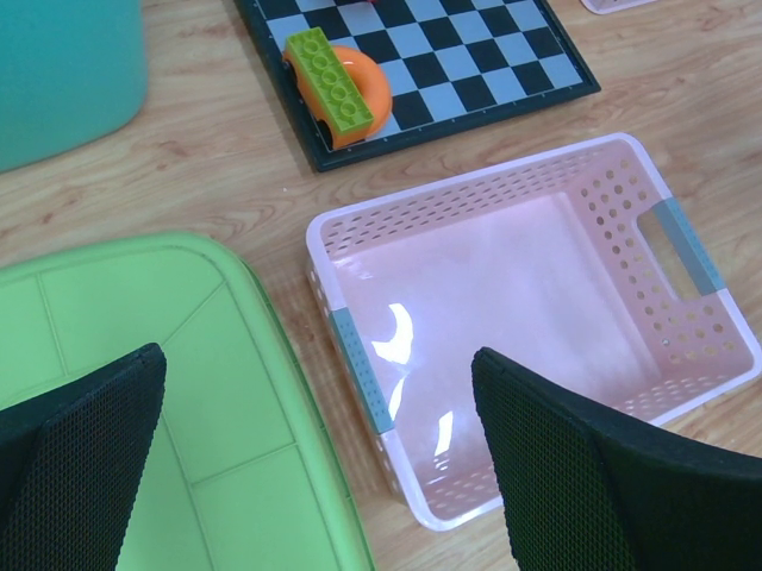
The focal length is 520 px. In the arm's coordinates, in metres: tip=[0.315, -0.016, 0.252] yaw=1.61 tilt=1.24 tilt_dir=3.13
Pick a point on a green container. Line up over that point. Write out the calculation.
Green container: at (244, 506)
Spot straight below the gripper: (273, 418)
Error right in the picture ≈ -0.013 m
Error up in the picture ≈ -0.049 m
Picture right, in the arm's axes = (cos(yaw), sin(yaw)) = (cos(1.61), sin(1.61)) = (-0.039, 0.999)
Picture up, in the arm's axes = (-sin(yaw), cos(yaw)) = (-0.999, -0.039)
Move = error right × picture right + error up × picture up = -0.013 × (-0.039, 0.999) + (-0.049) × (-0.999, -0.039) = (0.049, -0.011) m
Target = tip + move = (0.315, -0.016) + (0.049, -0.011) = (0.364, -0.027) m
Length of the move = √(0.049² + (-0.011)²) = 0.050 m
Lined up before the move (within 0.02 m)? 0.050 ≥ 0.02, so no
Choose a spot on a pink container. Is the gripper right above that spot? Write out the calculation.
Pink container: at (497, 258)
Spot straight below the gripper: (273, 418)
Error right in the picture ≈ 0.194 m
Error up in the picture ≈ 0.155 m
Picture right, in the arm's axes = (cos(yaw), sin(yaw)) = (cos(1.61), sin(1.61)) = (-0.039, 0.999)
Picture up, in the arm's axes = (-sin(yaw), cos(yaw)) = (-0.999, -0.039)
Move = error right × picture right + error up × picture up = 0.194 × (-0.039, 0.999) + 0.155 × (-0.999, -0.039) = (-0.162, 0.188) m
Target = tip + move = (0.315, -0.016) + (-0.162, 0.188) = (0.153, 0.172) m
Length of the move = √((-0.162)² + 0.188²) = 0.248 m
Lined up (within 0.02 m)? 0.248 ≥ 0.02, so no
